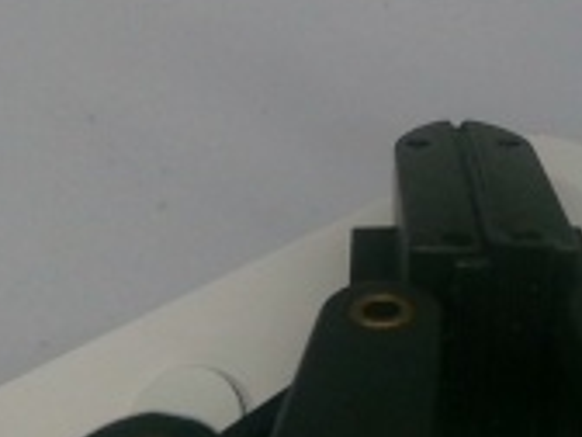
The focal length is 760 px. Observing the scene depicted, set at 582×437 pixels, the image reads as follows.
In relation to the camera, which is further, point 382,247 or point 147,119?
point 147,119

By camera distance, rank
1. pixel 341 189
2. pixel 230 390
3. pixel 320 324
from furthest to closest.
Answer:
pixel 341 189 → pixel 230 390 → pixel 320 324

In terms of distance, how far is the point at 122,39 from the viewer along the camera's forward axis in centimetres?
16.8

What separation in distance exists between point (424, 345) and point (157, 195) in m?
0.096

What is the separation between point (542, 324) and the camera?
0.236ft

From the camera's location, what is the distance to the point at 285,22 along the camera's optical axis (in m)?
0.168

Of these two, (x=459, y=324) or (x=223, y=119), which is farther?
(x=223, y=119)

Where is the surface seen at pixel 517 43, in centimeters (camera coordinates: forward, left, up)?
(16.2, -5.1, 3.9)

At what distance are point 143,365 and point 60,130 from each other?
0.236ft

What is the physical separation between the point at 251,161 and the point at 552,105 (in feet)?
0.213

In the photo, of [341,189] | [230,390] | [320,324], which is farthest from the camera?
[341,189]

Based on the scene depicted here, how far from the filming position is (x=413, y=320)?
68 mm

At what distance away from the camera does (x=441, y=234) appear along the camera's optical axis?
0.243 feet

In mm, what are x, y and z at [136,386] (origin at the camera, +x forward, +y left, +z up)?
(103, 20, -21)

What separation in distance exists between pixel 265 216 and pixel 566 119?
0.066 meters

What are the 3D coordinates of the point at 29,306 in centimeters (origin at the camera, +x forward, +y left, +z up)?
(14.3, 4.6, -1.5)

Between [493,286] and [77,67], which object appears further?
[77,67]

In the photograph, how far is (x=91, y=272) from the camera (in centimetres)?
14.5

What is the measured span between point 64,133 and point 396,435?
121mm

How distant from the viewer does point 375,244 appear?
0.087 metres

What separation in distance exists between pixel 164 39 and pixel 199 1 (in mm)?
13

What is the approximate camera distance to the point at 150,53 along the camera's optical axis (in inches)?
6.54

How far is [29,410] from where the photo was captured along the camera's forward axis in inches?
4.06
